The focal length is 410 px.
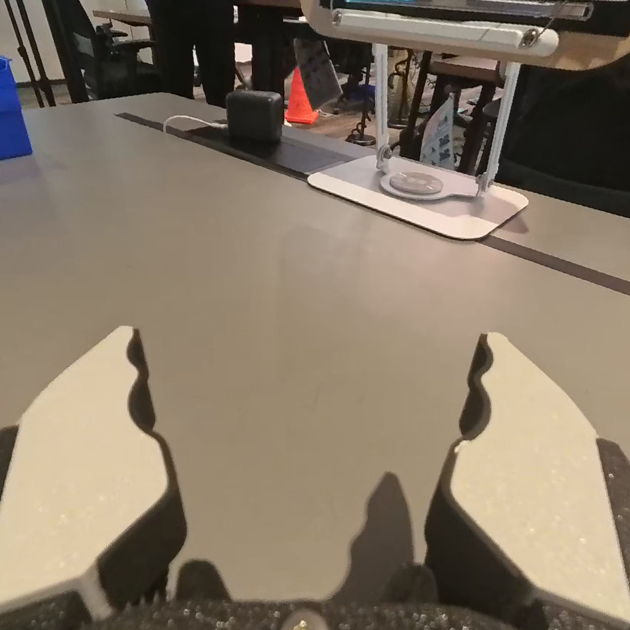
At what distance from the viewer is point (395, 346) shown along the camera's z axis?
278 millimetres

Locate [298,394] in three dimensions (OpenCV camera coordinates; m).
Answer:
(-0.010, 0.049, 0.239)

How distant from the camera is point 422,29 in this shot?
38.1cm

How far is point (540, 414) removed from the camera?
0.088 m

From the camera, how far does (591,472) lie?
7.4 cm

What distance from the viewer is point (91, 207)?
1.423 feet

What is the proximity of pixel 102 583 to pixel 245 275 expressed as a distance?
0.295 meters

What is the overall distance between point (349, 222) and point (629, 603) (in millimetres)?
401

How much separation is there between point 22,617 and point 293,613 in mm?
36

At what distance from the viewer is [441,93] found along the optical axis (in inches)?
75.81

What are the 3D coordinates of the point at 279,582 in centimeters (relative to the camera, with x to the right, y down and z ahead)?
(-1.5, 10.9, 15.5)

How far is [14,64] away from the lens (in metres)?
4.340

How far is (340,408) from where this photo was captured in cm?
23.2

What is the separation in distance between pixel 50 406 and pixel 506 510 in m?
0.092

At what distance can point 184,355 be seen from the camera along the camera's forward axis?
0.855 ft

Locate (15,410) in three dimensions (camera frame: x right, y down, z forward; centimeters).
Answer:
(-16.4, 5.4, 21.8)
